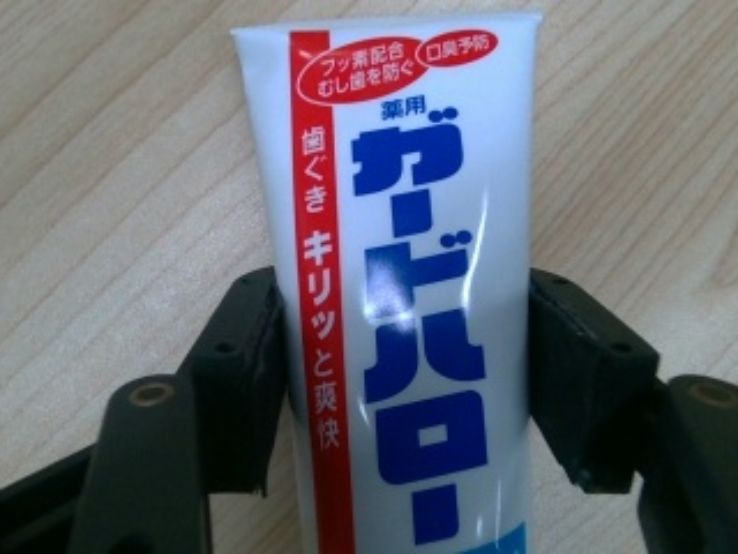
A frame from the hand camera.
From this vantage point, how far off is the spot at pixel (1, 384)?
10.6cm
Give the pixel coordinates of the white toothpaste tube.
(409, 252)
